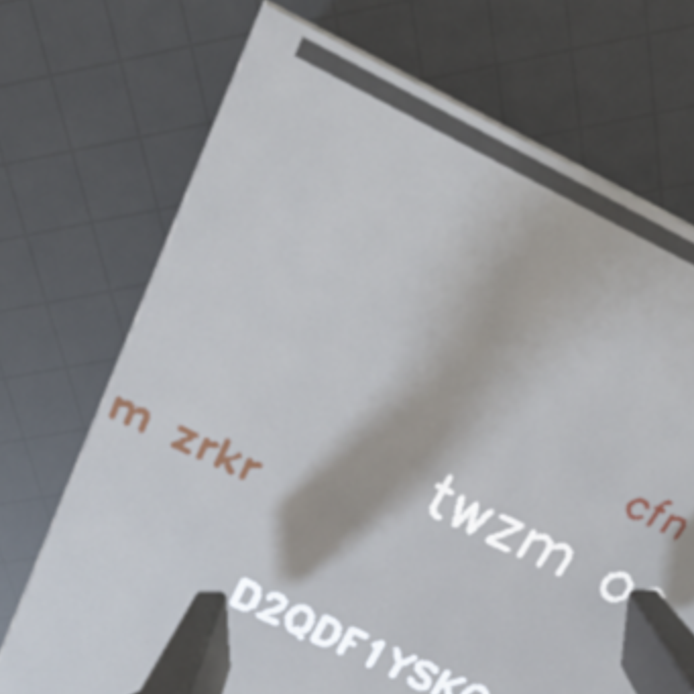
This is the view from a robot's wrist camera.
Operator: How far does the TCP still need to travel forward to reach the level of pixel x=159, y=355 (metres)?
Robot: 0.012 m
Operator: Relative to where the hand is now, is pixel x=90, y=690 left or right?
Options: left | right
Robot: left
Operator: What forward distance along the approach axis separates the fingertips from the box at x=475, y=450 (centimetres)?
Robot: 0.9 cm
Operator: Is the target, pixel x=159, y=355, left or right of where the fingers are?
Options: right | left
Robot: left
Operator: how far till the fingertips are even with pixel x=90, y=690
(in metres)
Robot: 0.012 m
